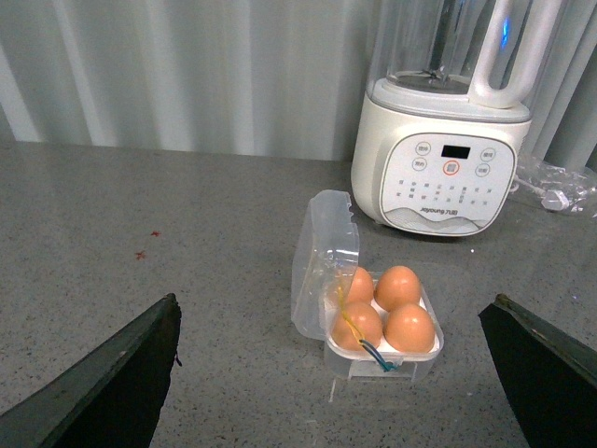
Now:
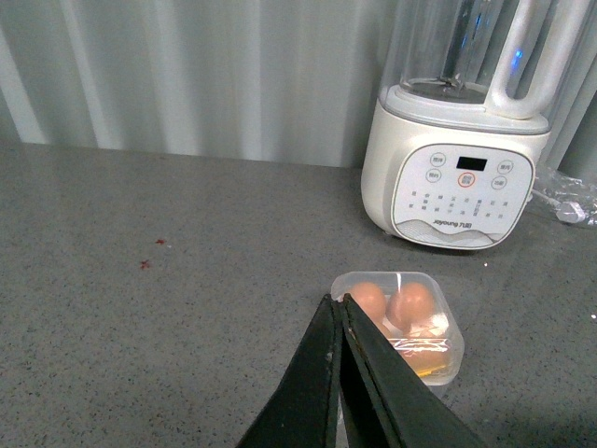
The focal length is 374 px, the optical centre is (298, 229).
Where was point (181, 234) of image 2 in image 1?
[175, 227]
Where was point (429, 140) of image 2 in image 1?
[415, 130]
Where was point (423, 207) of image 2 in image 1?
[411, 195]
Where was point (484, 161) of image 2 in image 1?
[468, 149]
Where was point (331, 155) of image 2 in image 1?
[322, 149]
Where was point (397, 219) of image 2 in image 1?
[386, 208]
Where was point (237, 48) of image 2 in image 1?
[228, 44]
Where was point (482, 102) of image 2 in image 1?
[466, 92]
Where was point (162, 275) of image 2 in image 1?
[158, 265]
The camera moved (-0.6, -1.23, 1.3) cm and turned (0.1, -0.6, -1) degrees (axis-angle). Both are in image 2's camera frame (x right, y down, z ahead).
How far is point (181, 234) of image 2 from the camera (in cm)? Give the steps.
Match in image 1: (175, 227)
Lens distortion: small
With the camera's turn undone = (175, 227) rotated by (-0.1, 0.6, 1) degrees = (179, 226)
Parallax in y = 226 - 234 = -8 px, too small to triangulate
Estimated depth ≈ 50.3 cm
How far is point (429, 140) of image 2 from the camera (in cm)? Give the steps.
Match in image 1: (415, 130)
Lens distortion: small
With the camera's turn undone = (415, 130) rotated by (-0.1, 0.6, 1) degrees = (421, 132)
Parallax in x = 421 - 429 = -8 px, too small to triangulate
Estimated depth ≈ 42.0 cm
